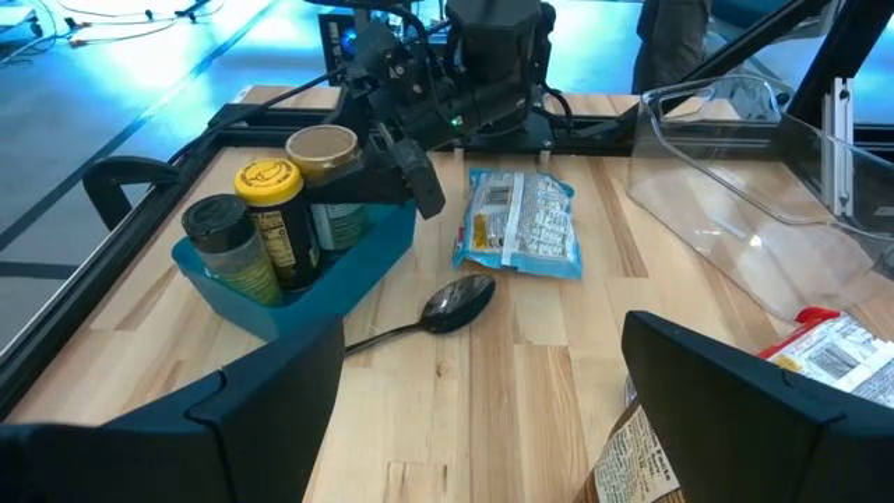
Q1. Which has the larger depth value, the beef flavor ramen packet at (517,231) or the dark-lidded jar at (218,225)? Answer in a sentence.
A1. Comparing the dark-lidded jar at (218,225) and the beef flavor ramen packet at (517,231), the more distant object is the beef flavor ramen packet.

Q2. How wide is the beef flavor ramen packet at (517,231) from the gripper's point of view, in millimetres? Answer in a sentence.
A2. The true width of the beef flavor ramen packet at (517,231) is 100 mm.

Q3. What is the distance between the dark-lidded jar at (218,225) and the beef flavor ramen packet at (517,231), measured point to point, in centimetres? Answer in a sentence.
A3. The beef flavor ramen packet at (517,231) lies at a distance from the dark-lidded jar at (218,225) of about 24.2 cm.

